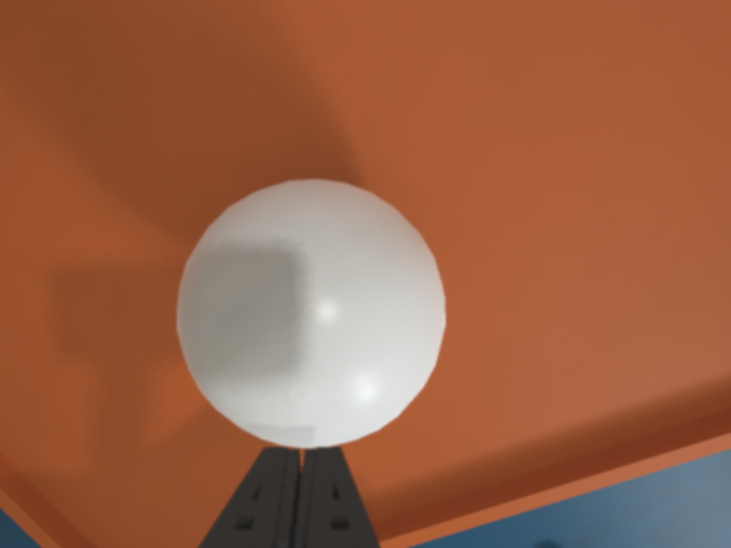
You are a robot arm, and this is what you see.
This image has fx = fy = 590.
how far is the surface at [507, 436] from the tray at [410, 81] in real life
(1) 19.1 centimeters
(2) 8.6 centimeters
(3) 12.8 centimeters
(4) 5.7 centimeters
(3)

How much distance separates the camera from the ball at [311, 313]?
(1) 11.7 centimeters
(2) 24.2 centimeters
(1)

How much distance lies between the surface at [598, 155] and the ball at [311, 313], point to point?
(1) 20.2 centimeters
(2) 41.6 centimeters
(3) 9.8 centimeters
(3)

Using depth, how far is the surface at [295, 117] from the surface at [634, 266]?
(1) 19.8 centimeters
(2) 11.0 centimeters
(2)

How far into the scene is the surface at [634, 266], counting from the camera?
(1) 3.7 centimeters
(2) 18.0 centimeters
(3) 6.3 centimeters
(4) 10.6 centimeters
(2)

At what distance from the camera does the tray at [410, 81] appear?
(1) 32.4 centimeters
(2) 7.6 centimeters
(3) 15.7 centimeters
(3)

nearer the camera? the surface at [598, 155] or the surface at [507, 436]
(1) the surface at [598, 155]
(2) the surface at [507, 436]
(1)

